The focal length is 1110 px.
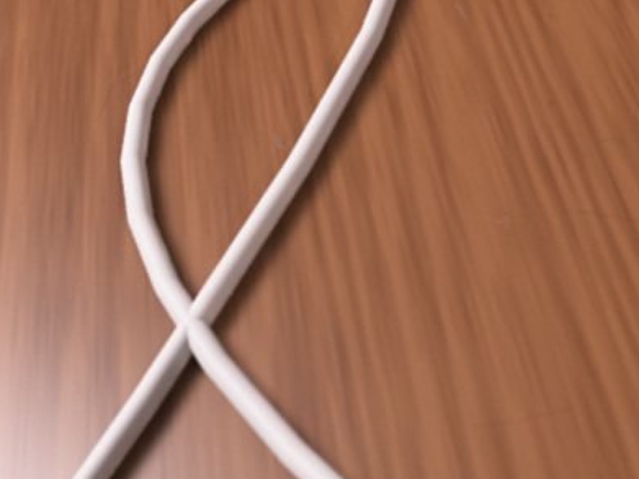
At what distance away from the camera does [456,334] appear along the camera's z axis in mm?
175

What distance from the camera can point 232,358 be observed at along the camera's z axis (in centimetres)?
18.6

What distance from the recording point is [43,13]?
27.0 cm

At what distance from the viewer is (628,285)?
17.0 cm

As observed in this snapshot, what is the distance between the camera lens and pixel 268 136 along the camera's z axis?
219 mm

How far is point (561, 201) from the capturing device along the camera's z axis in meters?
0.185

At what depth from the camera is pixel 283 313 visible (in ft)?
0.620

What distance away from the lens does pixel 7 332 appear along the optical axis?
8.12 inches
